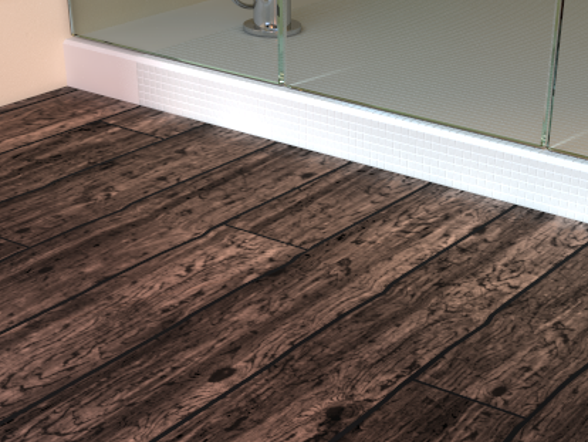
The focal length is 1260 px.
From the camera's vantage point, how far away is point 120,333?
2.15m

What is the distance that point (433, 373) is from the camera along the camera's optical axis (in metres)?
2.02

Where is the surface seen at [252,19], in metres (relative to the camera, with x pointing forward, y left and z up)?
(2.95, 0.09, 0.46)

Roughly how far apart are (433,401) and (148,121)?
4.63 ft

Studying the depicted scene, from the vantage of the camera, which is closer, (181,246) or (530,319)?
(530,319)

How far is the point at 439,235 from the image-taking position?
251 centimetres

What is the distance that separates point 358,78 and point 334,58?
73 millimetres

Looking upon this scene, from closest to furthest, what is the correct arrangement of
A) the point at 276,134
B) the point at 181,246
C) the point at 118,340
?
the point at 118,340 < the point at 181,246 < the point at 276,134

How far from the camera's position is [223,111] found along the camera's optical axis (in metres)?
3.07

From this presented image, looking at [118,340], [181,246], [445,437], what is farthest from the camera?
[181,246]

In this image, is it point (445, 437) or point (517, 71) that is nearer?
point (445, 437)

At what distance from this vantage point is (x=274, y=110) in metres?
2.97

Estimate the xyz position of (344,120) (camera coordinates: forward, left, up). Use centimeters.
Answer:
(286, -11, 23)

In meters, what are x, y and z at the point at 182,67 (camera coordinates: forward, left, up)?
(3.12, 0.26, 0.37)

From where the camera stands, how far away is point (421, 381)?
6.54 feet

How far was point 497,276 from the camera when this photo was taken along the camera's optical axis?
234 centimetres

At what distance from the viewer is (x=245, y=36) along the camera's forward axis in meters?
2.98

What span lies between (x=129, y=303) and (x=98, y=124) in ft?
3.12

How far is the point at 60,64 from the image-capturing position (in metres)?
3.34

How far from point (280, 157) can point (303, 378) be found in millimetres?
987

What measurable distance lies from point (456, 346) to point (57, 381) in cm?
64

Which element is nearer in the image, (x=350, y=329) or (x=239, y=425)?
(x=239, y=425)

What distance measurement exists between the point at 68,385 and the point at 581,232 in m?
1.09
